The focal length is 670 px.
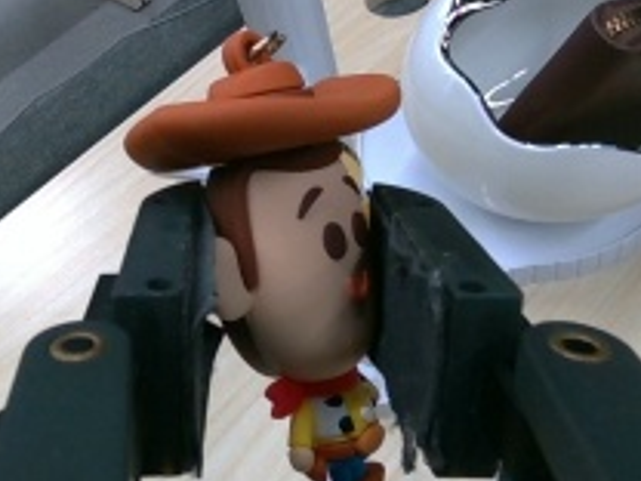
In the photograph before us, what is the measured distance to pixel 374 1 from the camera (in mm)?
515

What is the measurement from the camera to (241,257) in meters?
0.092

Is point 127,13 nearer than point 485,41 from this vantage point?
No

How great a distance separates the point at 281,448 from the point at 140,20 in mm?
1667

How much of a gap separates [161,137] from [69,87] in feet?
5.596

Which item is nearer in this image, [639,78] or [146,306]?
[146,306]

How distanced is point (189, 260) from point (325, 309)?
0.075 feet

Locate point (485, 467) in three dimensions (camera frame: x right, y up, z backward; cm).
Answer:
(1.9, -2.6, -8.2)

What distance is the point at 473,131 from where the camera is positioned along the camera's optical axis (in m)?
0.288

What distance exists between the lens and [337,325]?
95 millimetres

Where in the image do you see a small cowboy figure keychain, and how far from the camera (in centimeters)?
(306,238), 9.4 centimeters

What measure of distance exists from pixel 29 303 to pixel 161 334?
13.56 inches

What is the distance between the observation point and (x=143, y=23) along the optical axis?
1.730 meters

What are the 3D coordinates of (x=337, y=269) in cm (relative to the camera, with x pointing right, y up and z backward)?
(0.2, -0.4, -9.5)

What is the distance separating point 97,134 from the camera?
1.499 m

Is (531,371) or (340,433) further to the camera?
(340,433)

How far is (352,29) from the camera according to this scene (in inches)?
19.20

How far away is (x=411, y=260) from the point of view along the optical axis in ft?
0.282
